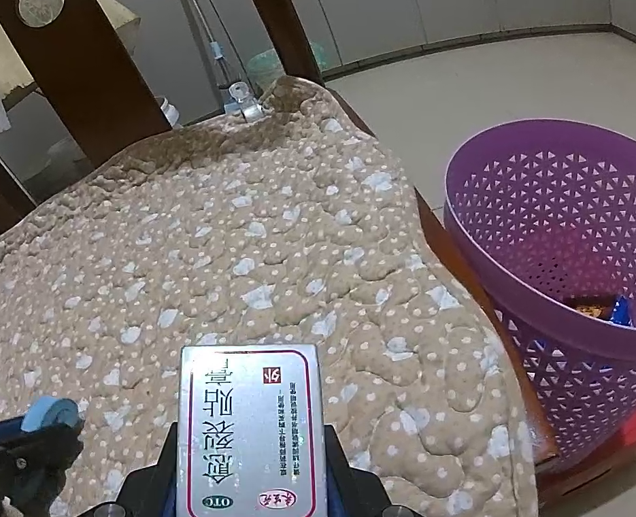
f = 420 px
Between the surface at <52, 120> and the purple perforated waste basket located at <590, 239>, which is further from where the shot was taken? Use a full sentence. Of the purple perforated waste basket located at <590, 239> and the surface at <52, 120>, the one with the larger depth is the surface at <52, 120>.
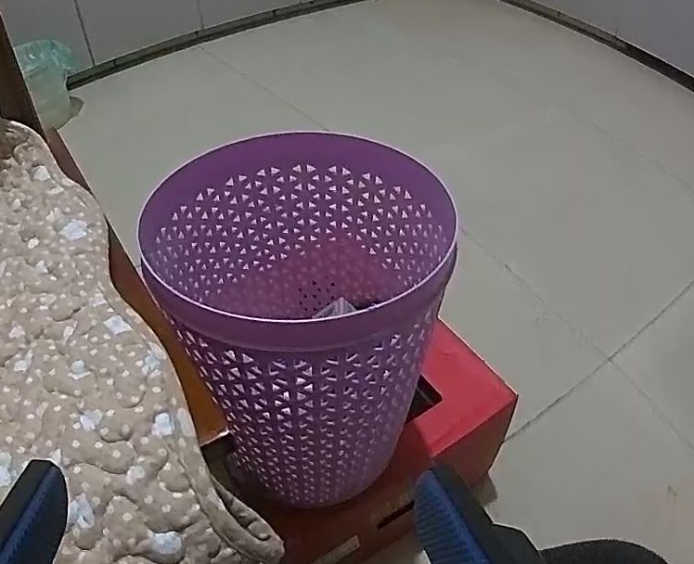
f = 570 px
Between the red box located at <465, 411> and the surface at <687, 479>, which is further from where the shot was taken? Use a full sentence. Of the surface at <687, 479> and the red box located at <465, 411>, the one with the larger depth is the surface at <687, 479>.
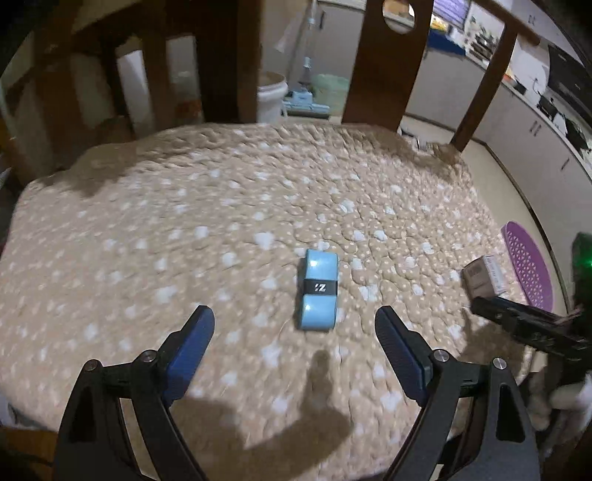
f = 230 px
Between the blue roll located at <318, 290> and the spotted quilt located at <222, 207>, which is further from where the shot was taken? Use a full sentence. Of the spotted quilt located at <222, 207> and the blue roll located at <318, 290>, the one with the larger depth is the spotted quilt.
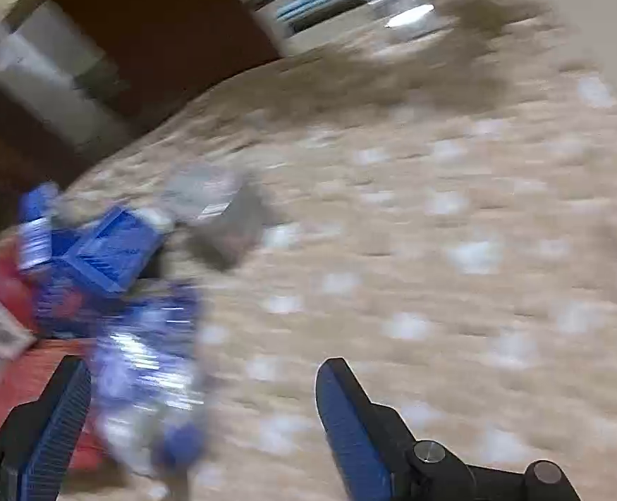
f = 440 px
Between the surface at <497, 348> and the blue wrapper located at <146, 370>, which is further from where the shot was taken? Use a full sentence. Of the blue wrapper located at <146, 370> and the surface at <497, 348>, the one with the larger depth is the blue wrapper located at <146, 370>.
